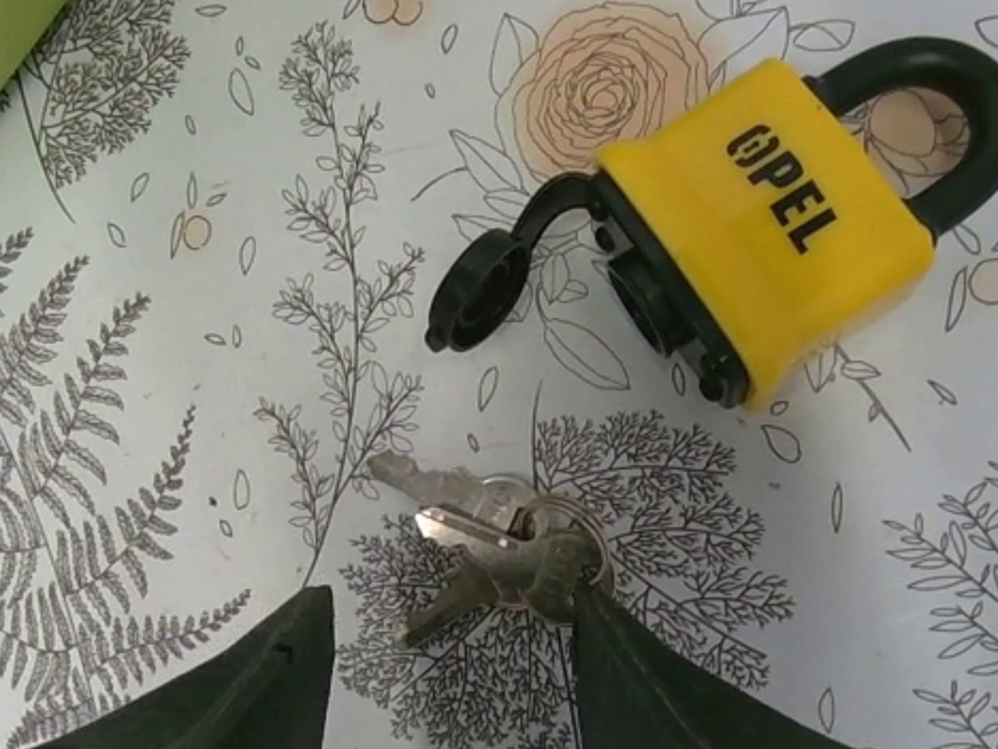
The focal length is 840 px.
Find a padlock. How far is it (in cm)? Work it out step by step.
Location: (753, 235)
Edges: (659, 133), (822, 344)
Size in pixels = √((822 - 659)² + (344 - 133)²) = 267 px
Real size ≈ 4.3 cm
Distance = focal length · real size / size in pixels = 840 · 4.3 / 267 = 13.5 cm
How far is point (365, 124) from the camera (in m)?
0.175
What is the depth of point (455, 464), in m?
0.171
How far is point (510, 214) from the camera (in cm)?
16.7
